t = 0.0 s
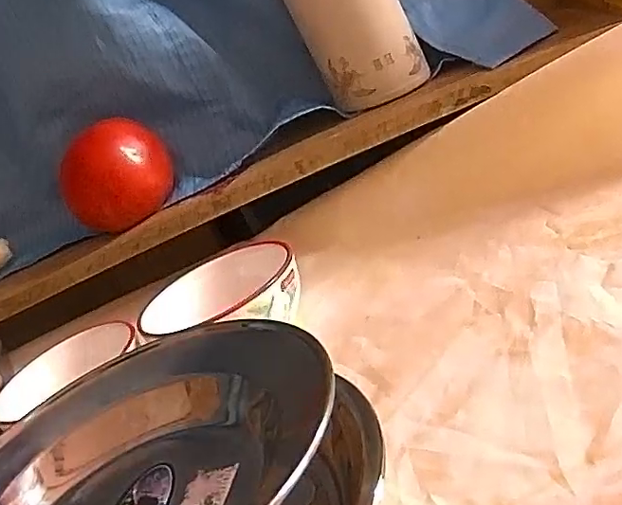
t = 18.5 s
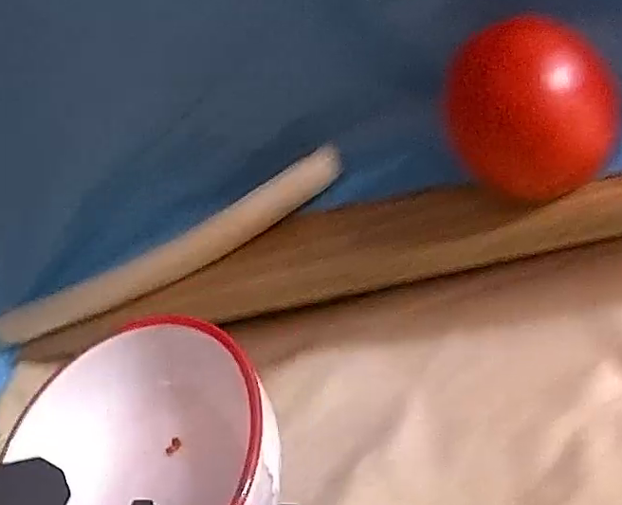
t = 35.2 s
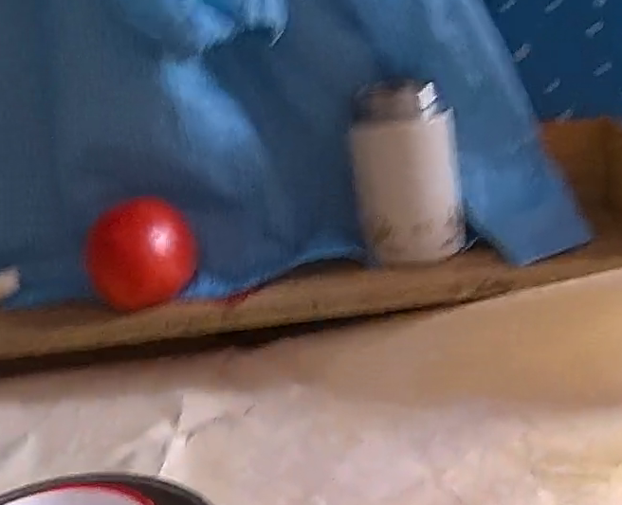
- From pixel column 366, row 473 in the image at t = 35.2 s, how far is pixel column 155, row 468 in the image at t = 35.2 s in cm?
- Around 12.0cm.
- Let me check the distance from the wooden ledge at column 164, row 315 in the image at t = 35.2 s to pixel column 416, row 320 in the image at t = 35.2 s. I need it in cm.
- Around 15.4cm.
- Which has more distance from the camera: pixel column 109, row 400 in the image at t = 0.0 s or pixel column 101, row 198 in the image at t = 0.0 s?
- Pixel column 101, row 198 in the image at t = 0.0 s.
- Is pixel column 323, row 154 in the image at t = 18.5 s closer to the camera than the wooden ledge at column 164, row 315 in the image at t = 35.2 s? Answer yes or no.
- Yes.
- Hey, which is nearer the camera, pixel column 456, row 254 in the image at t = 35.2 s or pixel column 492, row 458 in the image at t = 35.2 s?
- Pixel column 492, row 458 in the image at t = 35.2 s.
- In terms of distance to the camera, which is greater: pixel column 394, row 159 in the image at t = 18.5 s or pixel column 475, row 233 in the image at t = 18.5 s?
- Pixel column 394, row 159 in the image at t = 18.5 s.
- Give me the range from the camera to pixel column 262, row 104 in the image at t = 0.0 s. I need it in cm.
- Around 46.4cm.
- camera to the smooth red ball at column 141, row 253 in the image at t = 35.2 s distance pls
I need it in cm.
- Around 41.8cm.
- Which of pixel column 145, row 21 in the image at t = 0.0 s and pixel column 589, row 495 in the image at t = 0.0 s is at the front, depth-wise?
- Pixel column 589, row 495 in the image at t = 0.0 s.
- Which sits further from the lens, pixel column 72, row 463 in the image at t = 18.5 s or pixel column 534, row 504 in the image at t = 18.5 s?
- Pixel column 534, row 504 in the image at t = 18.5 s.
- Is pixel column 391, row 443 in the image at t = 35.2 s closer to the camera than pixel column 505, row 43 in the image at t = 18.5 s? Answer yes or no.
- No.
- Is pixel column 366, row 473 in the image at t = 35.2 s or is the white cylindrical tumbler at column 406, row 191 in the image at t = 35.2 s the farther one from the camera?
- The white cylindrical tumbler at column 406, row 191 in the image at t = 35.2 s.
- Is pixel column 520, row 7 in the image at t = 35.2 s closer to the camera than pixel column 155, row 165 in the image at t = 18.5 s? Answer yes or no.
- No.
